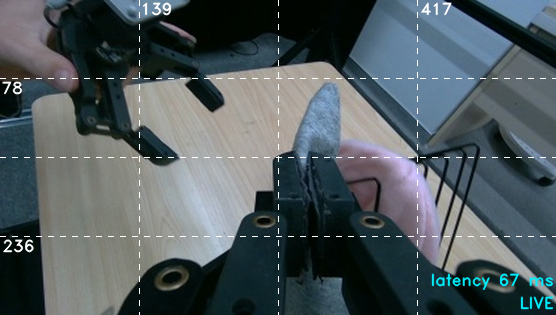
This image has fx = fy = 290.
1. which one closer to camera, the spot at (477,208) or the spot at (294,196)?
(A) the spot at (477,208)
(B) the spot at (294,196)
(B)
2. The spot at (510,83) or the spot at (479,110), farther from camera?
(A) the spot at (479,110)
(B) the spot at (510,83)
(A)
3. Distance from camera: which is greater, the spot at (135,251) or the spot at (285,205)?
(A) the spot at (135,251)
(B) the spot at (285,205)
(A)
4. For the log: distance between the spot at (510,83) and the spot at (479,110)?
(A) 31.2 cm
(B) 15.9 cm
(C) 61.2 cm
(A)
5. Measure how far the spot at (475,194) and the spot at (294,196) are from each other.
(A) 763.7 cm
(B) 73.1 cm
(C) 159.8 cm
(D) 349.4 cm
(C)
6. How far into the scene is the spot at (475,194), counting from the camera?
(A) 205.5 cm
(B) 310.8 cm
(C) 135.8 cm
(C)
